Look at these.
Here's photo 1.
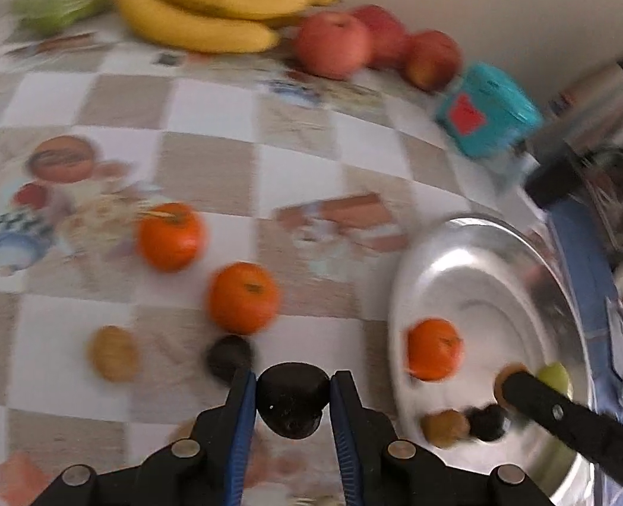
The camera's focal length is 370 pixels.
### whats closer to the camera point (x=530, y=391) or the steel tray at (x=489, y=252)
Point (x=530, y=391).

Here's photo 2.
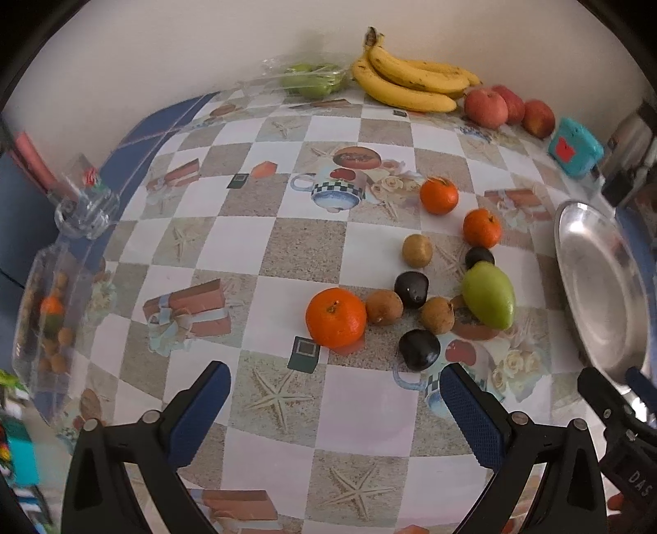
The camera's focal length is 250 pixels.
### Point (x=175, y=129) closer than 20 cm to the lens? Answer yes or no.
No.

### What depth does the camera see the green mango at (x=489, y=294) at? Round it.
15 cm.

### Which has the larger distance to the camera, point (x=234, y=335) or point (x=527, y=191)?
Point (x=527, y=191).

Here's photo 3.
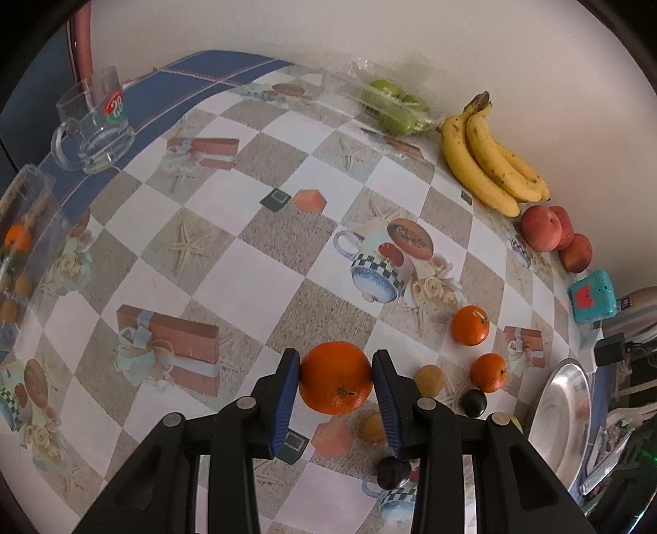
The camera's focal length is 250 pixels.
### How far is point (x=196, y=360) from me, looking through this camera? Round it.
15 cm.

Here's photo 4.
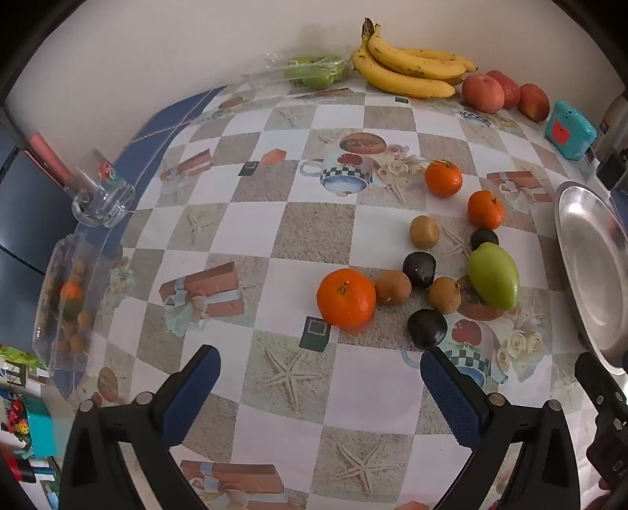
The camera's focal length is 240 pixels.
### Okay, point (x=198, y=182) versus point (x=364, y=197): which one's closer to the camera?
Point (x=364, y=197).

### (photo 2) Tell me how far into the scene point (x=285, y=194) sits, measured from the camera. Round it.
24 cm.

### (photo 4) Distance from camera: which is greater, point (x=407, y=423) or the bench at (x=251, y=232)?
The bench at (x=251, y=232).

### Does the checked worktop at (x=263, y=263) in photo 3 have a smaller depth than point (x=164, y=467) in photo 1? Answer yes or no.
No.

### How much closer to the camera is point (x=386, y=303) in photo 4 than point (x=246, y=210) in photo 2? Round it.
7 cm.

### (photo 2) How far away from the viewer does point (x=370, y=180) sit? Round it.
24 cm.

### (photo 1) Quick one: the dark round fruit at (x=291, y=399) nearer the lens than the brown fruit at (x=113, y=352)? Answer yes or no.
Yes.

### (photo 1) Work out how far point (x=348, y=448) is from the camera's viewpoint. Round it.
8 cm.

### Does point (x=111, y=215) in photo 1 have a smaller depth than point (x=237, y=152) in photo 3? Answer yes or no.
Yes.

